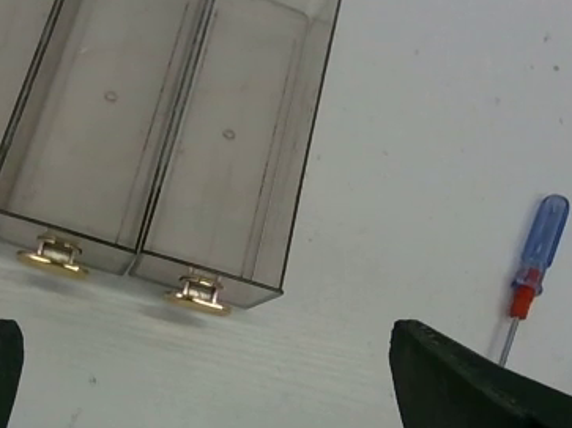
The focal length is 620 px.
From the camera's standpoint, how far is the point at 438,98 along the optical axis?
18.68 inches

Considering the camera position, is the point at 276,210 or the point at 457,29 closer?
the point at 276,210

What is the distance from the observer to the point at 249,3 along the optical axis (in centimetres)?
44.3

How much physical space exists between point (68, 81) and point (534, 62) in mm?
360

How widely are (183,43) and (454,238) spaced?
0.230 metres

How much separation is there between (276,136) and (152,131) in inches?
3.30

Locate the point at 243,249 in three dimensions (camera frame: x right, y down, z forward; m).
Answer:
(-0.027, 0.023, 0.389)

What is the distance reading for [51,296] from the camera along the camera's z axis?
34.2cm

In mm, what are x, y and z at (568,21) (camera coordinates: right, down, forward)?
(231, -158, 542)

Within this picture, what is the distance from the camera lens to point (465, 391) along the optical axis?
0.104 meters

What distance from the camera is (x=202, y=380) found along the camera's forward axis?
1.172 feet

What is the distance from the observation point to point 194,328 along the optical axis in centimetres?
36.4

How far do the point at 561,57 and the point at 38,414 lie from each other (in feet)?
1.560

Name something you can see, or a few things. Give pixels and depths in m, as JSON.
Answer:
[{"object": "containers", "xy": [221, 51], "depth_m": 0.424}]

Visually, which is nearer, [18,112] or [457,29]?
[18,112]

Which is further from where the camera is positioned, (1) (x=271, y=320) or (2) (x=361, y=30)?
(2) (x=361, y=30)

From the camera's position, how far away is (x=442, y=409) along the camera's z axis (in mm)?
116

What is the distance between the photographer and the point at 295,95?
0.434 metres
